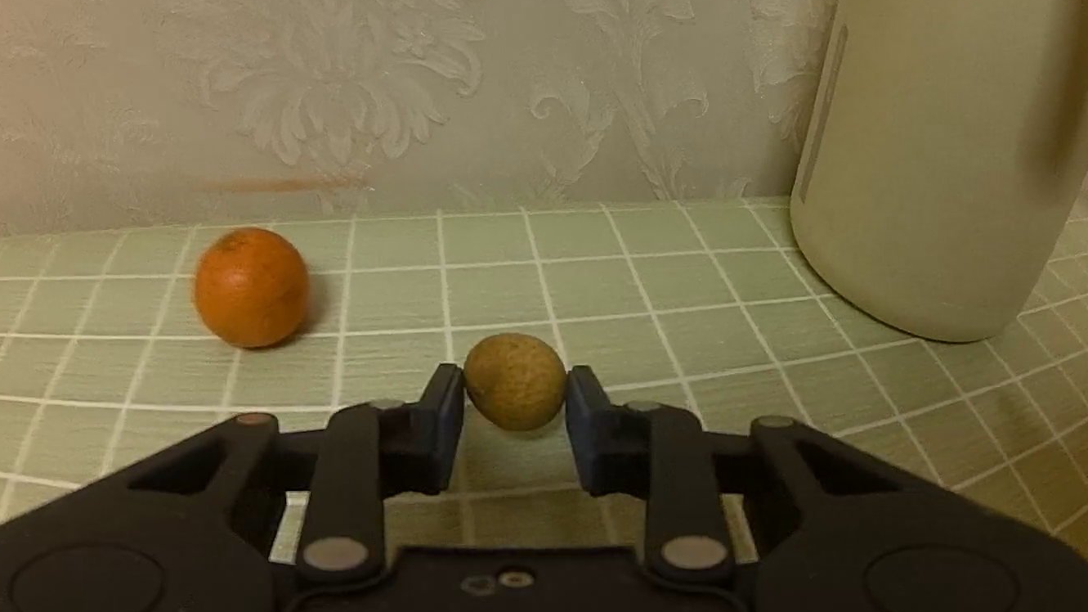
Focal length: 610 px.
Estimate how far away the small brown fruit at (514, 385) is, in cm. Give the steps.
Actual size ≈ 2.6 cm
Edge pixels: (514, 332), (514, 433)
Size in pixels = 433 − 332 = 101 px
Distance from the camera = focal length × actual size ÷ size in pixels = 610 × 2.6 ÷ 101 = 15.7 cm
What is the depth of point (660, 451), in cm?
8.8
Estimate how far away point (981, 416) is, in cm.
17.7
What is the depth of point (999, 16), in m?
0.144
